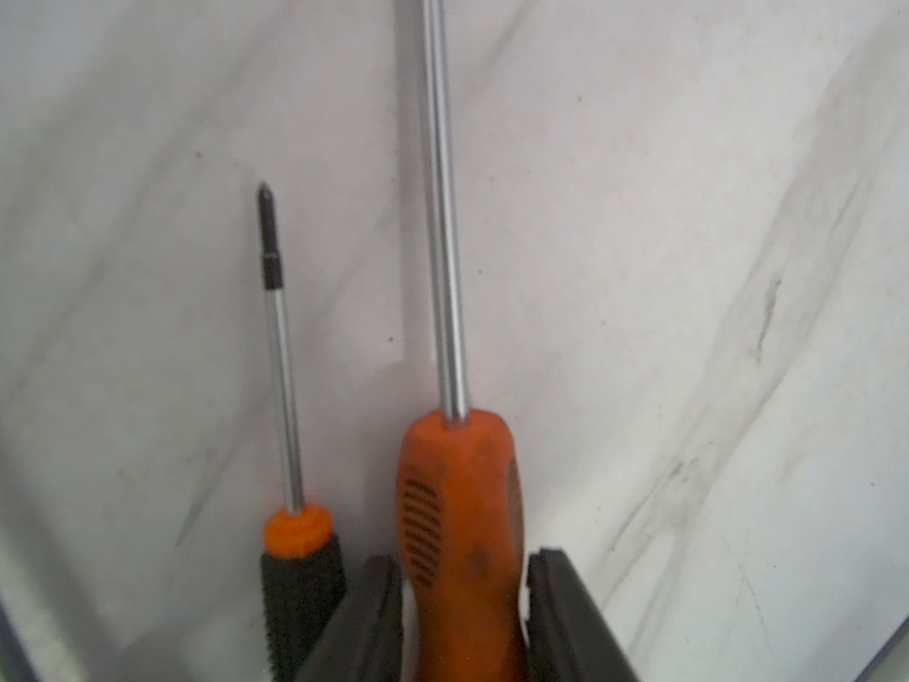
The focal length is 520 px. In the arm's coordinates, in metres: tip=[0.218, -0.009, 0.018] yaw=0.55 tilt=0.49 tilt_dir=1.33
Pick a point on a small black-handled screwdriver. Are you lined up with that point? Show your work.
Small black-handled screwdriver: at (297, 587)
Where the gripper would land: (467, 586)
Offset right in the picture: about -0.029 m
Offset up in the picture: about 0.007 m
Picture right, in the arm's axes = (cos(yaw), sin(yaw)) = (cos(0.55), sin(0.55)) = (0.853, 0.523)
Picture up, in the arm's axes = (-sin(yaw), cos(yaw)) = (-0.523, 0.853)
Move = offset right * picture right + offset up * picture up = -0.029 * (0.853, 0.523) + 0.007 * (-0.523, 0.853) = (-0.028, -0.009) m
New position = tip + move = (0.218, -0.009) + (-0.028, -0.009) = (0.190, -0.018) m
Distance to move = sqrt((-0.028)^2 + (-0.009)^2) = 0.029 m
Lined up (within 0.02 m)? 0.029 >= 0.02, so no
